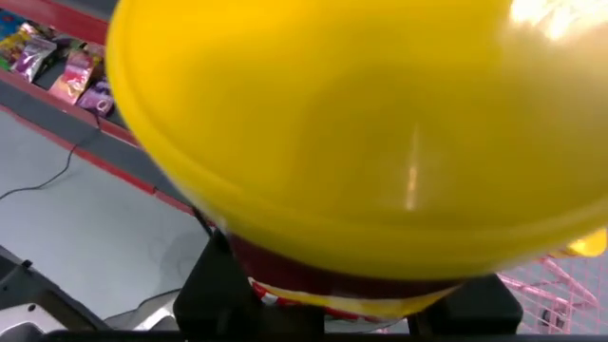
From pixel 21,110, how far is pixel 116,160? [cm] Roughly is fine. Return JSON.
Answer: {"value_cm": 60}
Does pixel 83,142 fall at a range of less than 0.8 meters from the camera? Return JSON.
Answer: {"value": false}
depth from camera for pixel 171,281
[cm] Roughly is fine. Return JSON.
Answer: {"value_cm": 116}
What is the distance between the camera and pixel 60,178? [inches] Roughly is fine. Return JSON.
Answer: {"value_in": 54}
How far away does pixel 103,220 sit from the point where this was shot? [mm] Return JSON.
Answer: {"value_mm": 1296}
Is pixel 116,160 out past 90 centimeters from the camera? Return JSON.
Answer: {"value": true}
